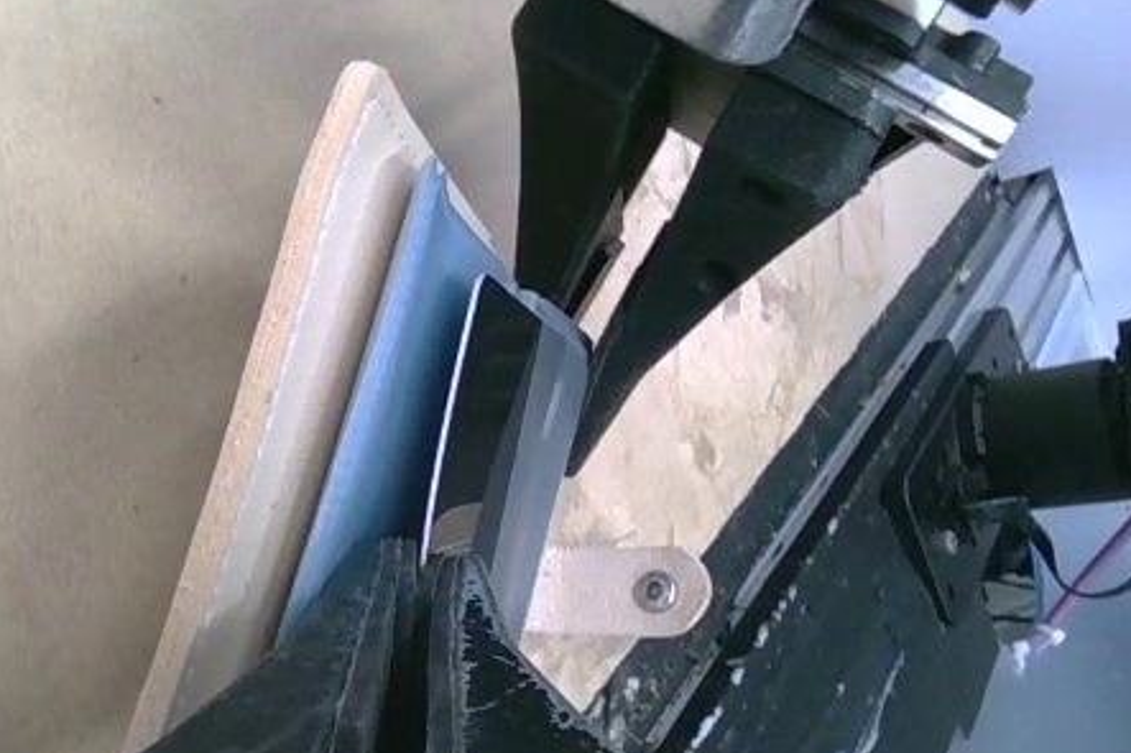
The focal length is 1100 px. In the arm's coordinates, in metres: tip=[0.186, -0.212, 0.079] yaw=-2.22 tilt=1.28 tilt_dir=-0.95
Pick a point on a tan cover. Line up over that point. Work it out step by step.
Tan cover: pixel (277, 409)
Where the gripper would land: (146, 612)
Offset right in the image ≈ -0.033 m, after correcting for the viewing angle (in raw pixels, the point is right of the landing spot)
Offset up in the image ≈ 0.012 m
Image right, in the arm's axes = (cos(yaw), sin(yaw)) = (cos(-2.22), sin(-2.22)) = (-0.605, -0.797)
Image up, in the arm's axes = (-sin(yaw), cos(yaw)) = (0.797, -0.605)
Move = offset right × image right + offset up × image up = -0.033 × (-0.605, -0.797) + 0.012 × (0.797, -0.605) = (0.030, 0.019) m
Goal = tip + move = (0.186, -0.212) + (0.030, 0.019) = (0.216, -0.193) m
Distance to move = √(0.030² + 0.019²) = 0.036 m
Lined up before moving (within 0.02 m)? 0.036 ≥ 0.02, so no
